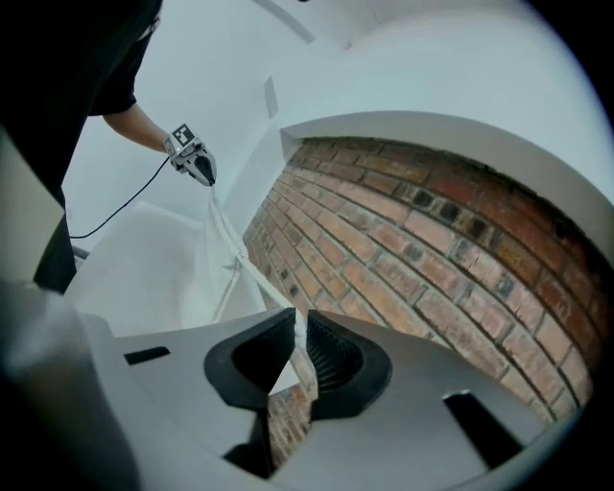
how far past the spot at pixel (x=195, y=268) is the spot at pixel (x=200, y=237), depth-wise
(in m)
Roughly 0.176 m
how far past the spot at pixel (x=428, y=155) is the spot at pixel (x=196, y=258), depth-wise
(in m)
Roughly 0.233 m
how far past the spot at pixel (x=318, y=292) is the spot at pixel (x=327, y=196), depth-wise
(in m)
Roughly 0.097 m
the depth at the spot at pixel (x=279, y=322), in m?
Roughly 0.085 m
